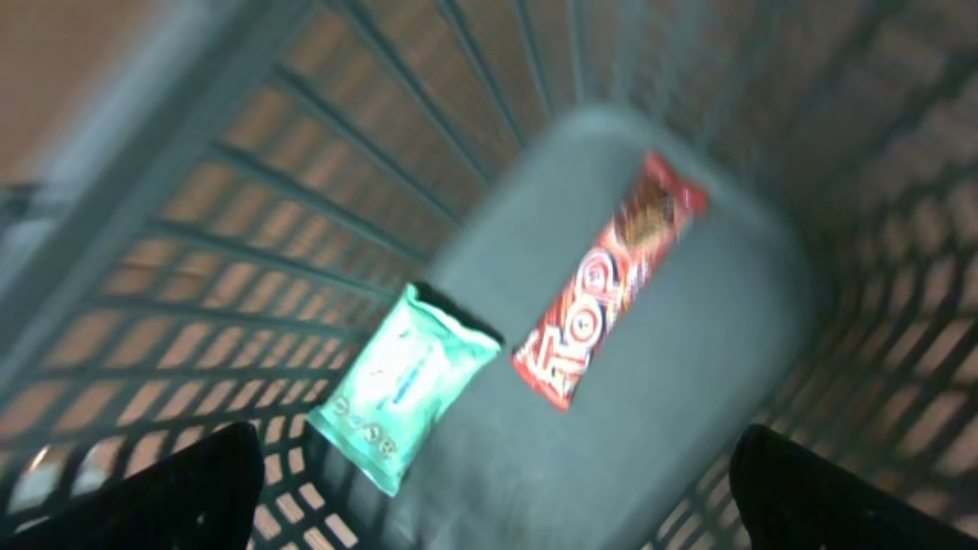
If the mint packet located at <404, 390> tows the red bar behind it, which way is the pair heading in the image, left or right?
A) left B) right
A
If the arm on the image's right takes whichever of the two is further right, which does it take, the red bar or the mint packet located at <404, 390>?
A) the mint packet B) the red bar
B
